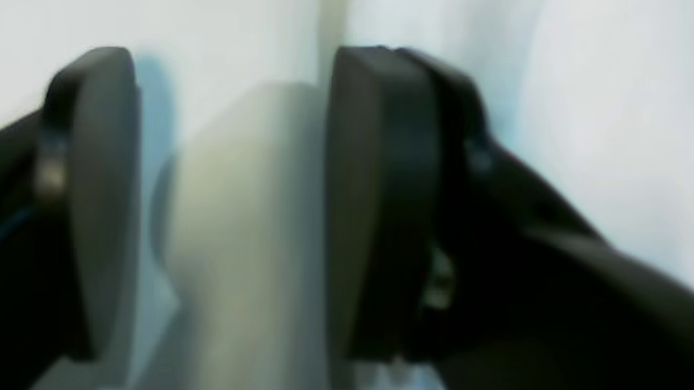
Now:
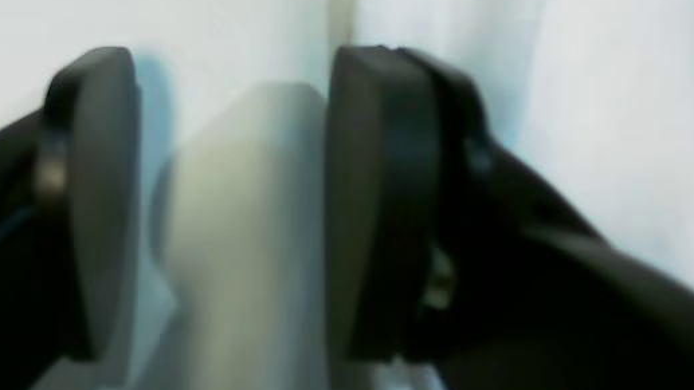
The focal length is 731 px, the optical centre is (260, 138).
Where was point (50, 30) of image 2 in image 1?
[41, 41]
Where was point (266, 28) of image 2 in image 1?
[259, 41]
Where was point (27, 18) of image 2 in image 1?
[18, 28]
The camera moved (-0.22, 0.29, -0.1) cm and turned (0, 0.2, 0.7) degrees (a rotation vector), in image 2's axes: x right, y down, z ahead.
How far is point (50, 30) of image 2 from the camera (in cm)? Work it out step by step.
Same point in image 1: (41, 41)
Lens distortion: small
Without the rotation = (41, 41) rotated by (0, -0.2, -0.7) degrees = (37, 44)
Parallax in y = 44 - 30 = 14 px
Pixels from centre = 44 - 138 = -94 px
Depth = (focal length * move down - pixels from centre * move ahead) / parallax = (731 * 0.29 - (-94) * (-0.1)) / 14 = (211.99 - 9.4) / 14 = 202.59 / 14 = 14.5 cm
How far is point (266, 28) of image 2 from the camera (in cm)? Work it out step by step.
Same point in image 1: (259, 41)
Lens distortion: small
Without the rotation = (259, 41) rotated by (0, -0.2, -0.7) degrees = (255, 41)
Parallax in y = 41 - 28 = 13 px
Pixels from centre = 41 - 138 = -97 px
Depth = (focal length * move down - pixels from centre * move ahead) / parallax = (731 * 0.29 - (-97) * (-0.1)) / 13 = (211.99 - 9.7) / 13 = 202.29 / 13 = 15.6 cm
